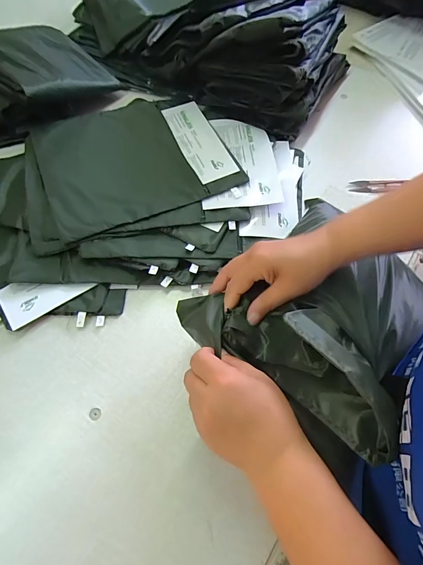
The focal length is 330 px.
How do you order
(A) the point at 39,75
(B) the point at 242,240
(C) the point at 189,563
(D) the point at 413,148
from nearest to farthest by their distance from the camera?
(C) the point at 189,563 < (B) the point at 242,240 < (A) the point at 39,75 < (D) the point at 413,148

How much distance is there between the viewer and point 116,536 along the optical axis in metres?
0.344

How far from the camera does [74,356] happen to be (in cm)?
42.4

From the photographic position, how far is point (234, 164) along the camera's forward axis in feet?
1.727

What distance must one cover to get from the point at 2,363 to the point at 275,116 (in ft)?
1.880

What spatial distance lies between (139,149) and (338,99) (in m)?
0.437

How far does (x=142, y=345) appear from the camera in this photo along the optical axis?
1.429 feet

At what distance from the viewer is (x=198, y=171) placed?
20.65 inches

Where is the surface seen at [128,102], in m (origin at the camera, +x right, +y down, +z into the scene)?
(-0.159, -0.343, 0.632)

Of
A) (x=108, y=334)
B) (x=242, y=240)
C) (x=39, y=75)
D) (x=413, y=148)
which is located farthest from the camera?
(x=413, y=148)

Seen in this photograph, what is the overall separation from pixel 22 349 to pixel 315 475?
1.217 feet

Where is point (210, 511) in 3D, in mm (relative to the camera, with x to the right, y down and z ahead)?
(-1, 243, 352)

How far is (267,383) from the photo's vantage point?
286mm

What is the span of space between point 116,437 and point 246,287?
0.233 m

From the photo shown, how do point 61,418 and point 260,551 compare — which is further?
point 61,418

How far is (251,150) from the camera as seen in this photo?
550mm

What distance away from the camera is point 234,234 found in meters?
0.484

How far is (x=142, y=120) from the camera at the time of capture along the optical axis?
588mm

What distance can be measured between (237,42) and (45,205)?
39.0cm

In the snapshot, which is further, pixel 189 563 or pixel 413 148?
pixel 413 148

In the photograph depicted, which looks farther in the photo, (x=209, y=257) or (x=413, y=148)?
(x=413, y=148)

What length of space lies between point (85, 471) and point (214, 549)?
0.160 metres

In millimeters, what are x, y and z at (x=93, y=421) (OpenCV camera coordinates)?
(-139, 164, 391)
